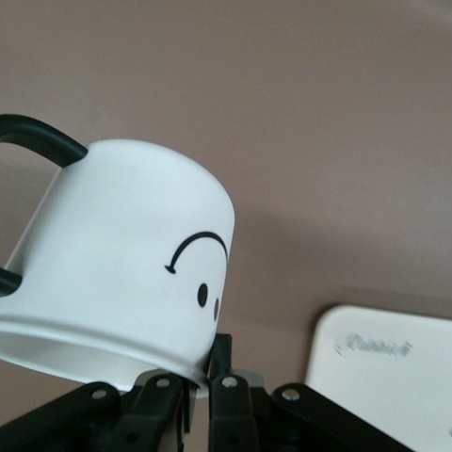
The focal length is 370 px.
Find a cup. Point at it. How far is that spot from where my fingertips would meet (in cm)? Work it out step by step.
Where the fingertips would meet: at (205, 368), depth ≈ 16.4 cm
Cup: at (121, 254), depth ≈ 12.4 cm
Ahead = object depth − fingertip depth = 12.4 − 16.4 = -4.0 cm
Right of the fingertips ≈ -2.6 cm
Down from the fingertips ≈ -5.4 cm
Total distance = √(ahead² + right² + down²) = √((-4.0)² + (-2.6)² + (-5.4)²) = 7.2 cm
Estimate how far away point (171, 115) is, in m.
0.393
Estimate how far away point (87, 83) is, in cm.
38.8
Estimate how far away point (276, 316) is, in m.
0.417
